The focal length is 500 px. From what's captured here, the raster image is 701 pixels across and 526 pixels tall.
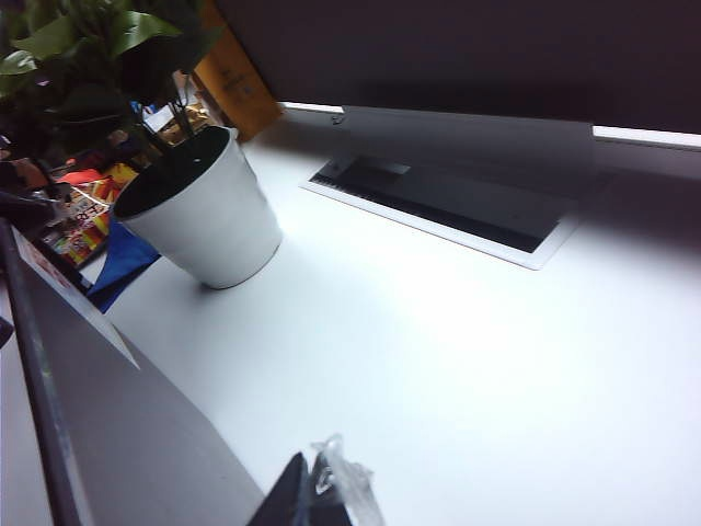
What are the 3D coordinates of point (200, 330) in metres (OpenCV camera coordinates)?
(-0.173, 0.076, 0.553)

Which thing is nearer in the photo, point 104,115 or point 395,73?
point 104,115

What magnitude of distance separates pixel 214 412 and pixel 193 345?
4.43 inches

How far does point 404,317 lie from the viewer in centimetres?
42.4

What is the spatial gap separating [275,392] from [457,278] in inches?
7.28

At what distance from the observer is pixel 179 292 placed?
0.641m

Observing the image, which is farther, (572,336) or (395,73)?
(395,73)

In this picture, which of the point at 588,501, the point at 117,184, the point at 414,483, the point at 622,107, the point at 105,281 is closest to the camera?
the point at 588,501

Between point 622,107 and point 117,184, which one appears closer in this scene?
point 622,107

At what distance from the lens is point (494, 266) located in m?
0.418

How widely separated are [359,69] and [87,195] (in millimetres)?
538

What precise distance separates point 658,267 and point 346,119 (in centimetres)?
46.8

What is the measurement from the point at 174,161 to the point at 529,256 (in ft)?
1.320

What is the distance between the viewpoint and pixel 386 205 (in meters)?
0.563

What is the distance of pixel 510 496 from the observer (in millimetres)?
285

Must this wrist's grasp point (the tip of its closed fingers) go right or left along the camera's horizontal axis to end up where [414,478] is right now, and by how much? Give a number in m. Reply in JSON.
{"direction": "right", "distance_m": 0.046}

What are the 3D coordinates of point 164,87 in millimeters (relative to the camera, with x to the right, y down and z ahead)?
(-181, -164, 471)

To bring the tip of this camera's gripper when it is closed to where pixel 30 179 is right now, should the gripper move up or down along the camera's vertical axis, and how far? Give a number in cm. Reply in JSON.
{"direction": "up", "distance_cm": 9.7}

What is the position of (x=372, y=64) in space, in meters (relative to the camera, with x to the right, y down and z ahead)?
(0.020, -0.250, 0.634)

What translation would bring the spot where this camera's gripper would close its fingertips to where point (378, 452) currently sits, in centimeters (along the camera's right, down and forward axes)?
(2.4, 9.4, 24.9)

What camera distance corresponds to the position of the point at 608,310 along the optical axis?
0.340m

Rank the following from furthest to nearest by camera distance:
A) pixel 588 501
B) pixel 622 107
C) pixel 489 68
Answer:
pixel 489 68
pixel 622 107
pixel 588 501

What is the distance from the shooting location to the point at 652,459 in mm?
265

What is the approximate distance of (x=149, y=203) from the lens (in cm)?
56.7

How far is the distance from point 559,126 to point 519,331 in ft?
0.600

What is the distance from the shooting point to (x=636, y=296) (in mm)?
338

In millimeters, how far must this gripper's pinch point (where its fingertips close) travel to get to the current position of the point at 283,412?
329
